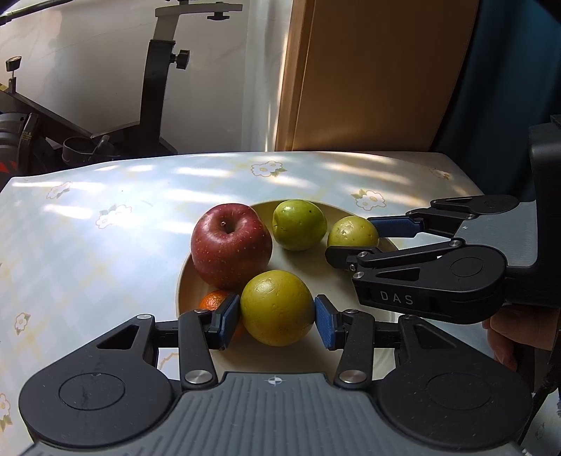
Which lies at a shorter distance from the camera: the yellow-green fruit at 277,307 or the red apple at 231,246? yellow-green fruit
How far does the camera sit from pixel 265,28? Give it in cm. 46.9
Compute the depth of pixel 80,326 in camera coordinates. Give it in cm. 17.0
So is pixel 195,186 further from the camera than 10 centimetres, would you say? Yes.
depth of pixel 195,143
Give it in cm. 96.7
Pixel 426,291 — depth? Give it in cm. 10.8
